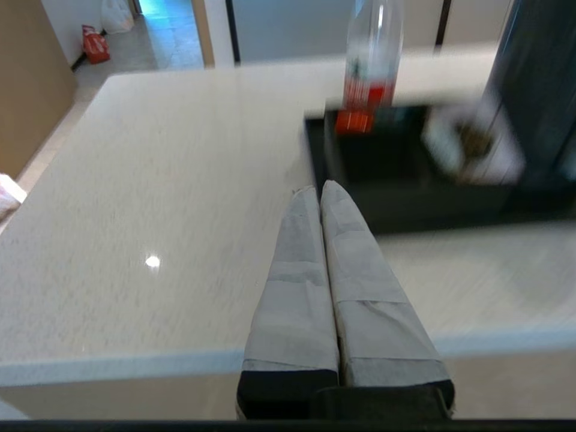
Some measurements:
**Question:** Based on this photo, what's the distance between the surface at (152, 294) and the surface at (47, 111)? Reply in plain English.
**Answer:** Best guess: 227.4 cm.

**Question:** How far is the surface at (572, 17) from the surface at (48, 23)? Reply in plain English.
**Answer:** Somewhere around 277.9 cm.

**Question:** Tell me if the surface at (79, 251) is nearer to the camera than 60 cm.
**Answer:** Yes.

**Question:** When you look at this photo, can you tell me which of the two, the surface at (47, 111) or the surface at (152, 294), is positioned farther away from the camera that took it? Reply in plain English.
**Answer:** Farther: the surface at (47, 111)

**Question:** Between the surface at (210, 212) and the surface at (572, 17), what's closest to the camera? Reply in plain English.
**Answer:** Pretty sure it's the surface at (572, 17).

